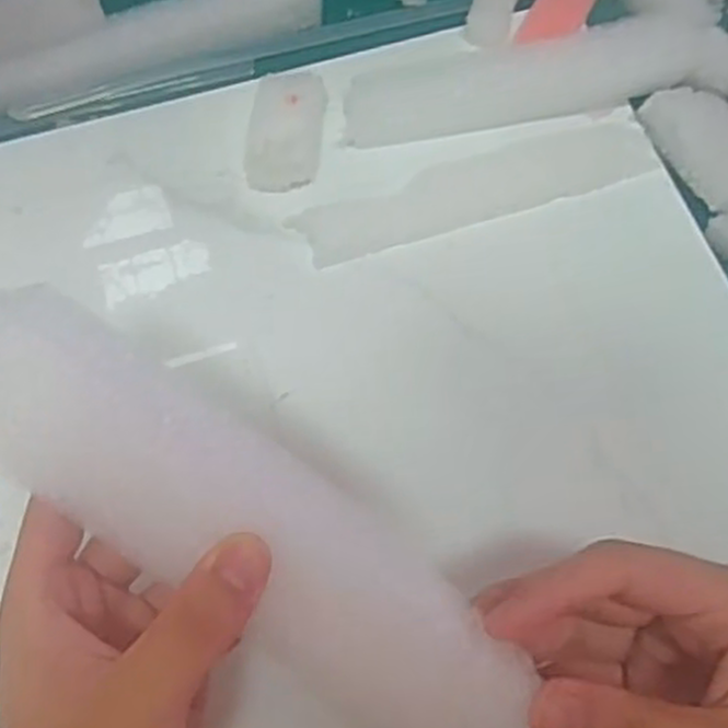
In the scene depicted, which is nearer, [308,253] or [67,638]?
[67,638]

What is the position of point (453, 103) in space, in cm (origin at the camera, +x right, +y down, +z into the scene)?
(4.1, -12.3, 42.3)

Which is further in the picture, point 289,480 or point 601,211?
point 601,211

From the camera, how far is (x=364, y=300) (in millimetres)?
383

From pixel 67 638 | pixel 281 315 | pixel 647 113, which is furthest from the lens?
pixel 647 113

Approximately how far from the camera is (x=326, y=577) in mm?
255

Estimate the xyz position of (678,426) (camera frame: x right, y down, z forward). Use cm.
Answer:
(13.0, 2.6, 37.8)

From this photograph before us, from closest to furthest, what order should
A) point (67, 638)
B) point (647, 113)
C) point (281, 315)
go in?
point (67, 638), point (281, 315), point (647, 113)

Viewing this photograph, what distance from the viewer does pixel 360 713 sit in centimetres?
26.2

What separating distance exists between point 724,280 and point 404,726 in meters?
0.249

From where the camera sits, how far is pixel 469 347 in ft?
1.248

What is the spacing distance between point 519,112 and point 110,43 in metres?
0.196

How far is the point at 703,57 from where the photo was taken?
43.0cm

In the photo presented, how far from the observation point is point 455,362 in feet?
1.235

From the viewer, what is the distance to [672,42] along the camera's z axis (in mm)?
429

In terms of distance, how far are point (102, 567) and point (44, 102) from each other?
0.236 metres

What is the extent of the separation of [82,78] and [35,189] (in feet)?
0.202

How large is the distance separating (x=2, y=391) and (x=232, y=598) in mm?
86

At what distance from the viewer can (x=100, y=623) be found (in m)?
0.262

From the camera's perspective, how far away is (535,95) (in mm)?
429

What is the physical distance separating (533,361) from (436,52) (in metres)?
0.160

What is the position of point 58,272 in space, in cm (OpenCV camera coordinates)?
(-13.4, -4.0, 37.4)
